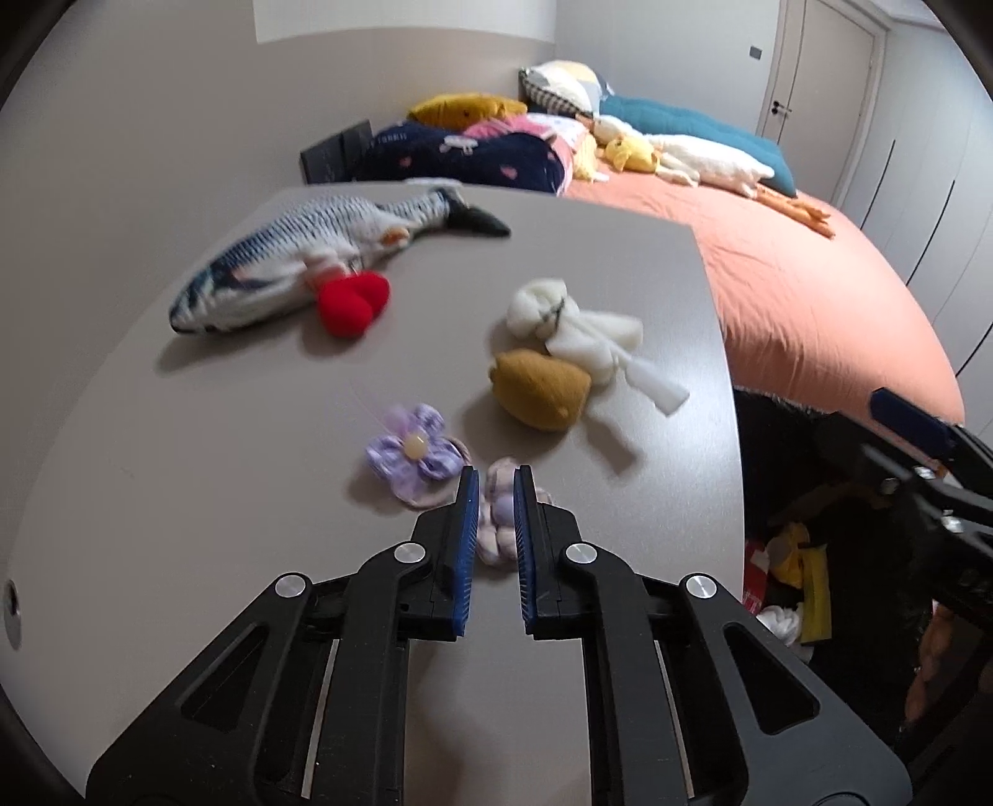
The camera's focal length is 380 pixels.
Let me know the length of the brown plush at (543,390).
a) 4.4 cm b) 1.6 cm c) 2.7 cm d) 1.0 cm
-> a
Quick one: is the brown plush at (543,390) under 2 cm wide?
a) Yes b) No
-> b
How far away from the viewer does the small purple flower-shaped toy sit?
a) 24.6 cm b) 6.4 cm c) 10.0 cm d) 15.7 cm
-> d
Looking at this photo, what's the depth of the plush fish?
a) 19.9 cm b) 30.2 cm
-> a
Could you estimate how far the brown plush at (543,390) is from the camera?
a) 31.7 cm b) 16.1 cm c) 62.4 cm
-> b
